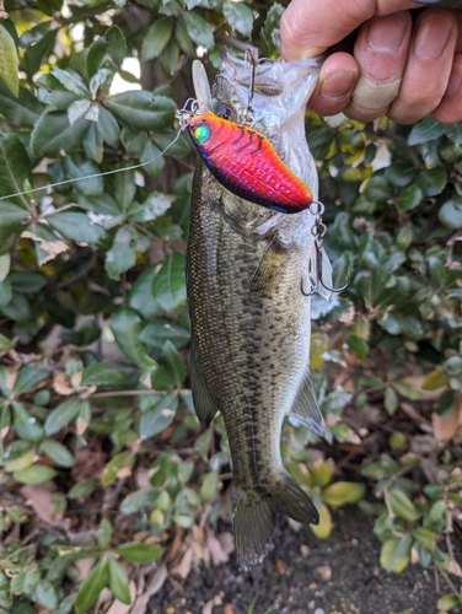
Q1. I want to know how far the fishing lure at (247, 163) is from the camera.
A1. 193 millimeters

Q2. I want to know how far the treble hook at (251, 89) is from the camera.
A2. 228 millimeters

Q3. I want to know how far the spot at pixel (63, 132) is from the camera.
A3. 295 millimeters

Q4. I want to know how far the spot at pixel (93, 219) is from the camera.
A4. 316 millimeters

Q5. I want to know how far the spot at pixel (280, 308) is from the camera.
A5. 273 millimeters

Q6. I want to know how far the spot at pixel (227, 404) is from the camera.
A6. 293 millimeters

